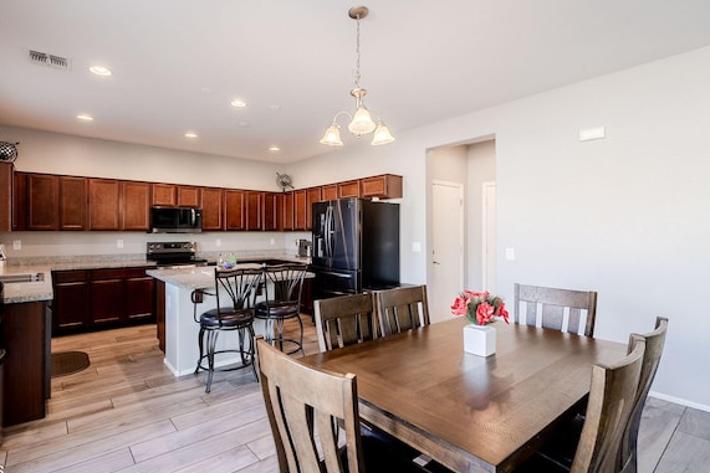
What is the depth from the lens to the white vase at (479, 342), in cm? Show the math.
Opposite edges: (462, 340), (496, 340)
Physical size parallel to the image plane ≈ 16.5 cm
Apparent size = 496 - 462 = 34 px
Focal length ≈ 360 px
Depth = focal length × physical size / apparent size = 360 × 16.5 / 34 = 174.7 cm
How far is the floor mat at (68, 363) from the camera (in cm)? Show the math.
Opposite edges: (51, 365), (90, 359)
Physical size parallel to the image plane ≈ 39.9 cm
Apparent size = √((90 - 51)² + (365 - 359)²) = 39 px
Depth = focal length × physical size / apparent size = 360 × 39.9 / 39 = 368.3 cm
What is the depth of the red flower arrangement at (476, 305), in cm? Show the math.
Opposite edges: (450, 309), (509, 314)
Physical size parallel to the image plane ≈ 29.3 cm
Apparent size = √((509 - 450)² + (314 - 309)²) = 59 px
Depth = focal length × physical size / apparent size = 360 × 29.3 / 59 = 178.8 cm
